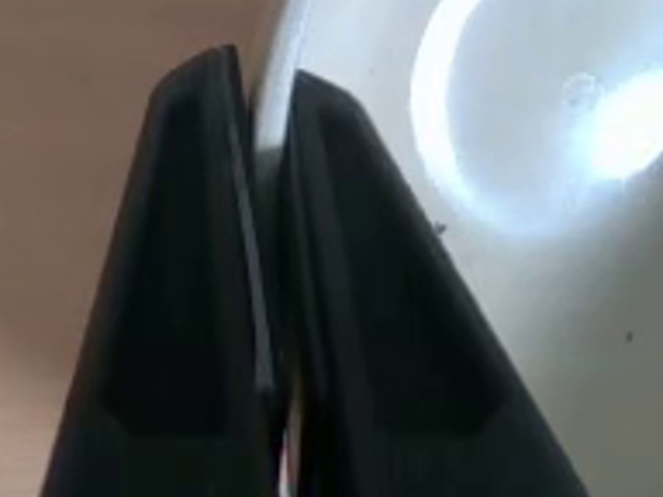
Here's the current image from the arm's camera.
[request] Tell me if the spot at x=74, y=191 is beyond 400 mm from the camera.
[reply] nope
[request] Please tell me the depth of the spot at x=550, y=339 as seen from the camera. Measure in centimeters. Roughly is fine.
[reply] 18 cm
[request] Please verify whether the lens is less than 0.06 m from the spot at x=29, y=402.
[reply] nope
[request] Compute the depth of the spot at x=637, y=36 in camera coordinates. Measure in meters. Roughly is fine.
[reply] 0.18 m
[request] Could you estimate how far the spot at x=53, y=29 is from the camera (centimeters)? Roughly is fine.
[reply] 17 cm
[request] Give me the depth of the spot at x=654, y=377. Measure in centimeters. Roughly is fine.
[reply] 19 cm
